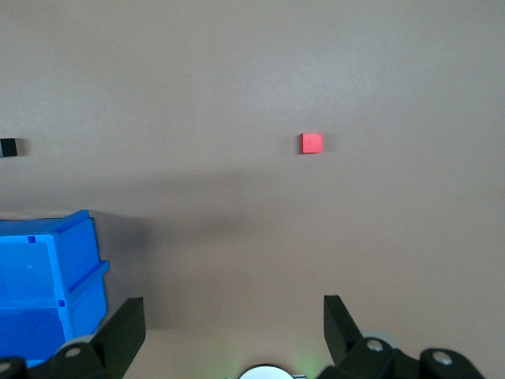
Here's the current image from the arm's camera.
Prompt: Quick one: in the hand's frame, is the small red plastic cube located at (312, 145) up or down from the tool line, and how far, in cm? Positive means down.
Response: -9.5

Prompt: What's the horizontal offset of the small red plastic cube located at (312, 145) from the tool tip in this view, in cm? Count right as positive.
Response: 12.1

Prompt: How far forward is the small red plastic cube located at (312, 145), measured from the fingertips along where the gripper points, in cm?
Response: 40.5

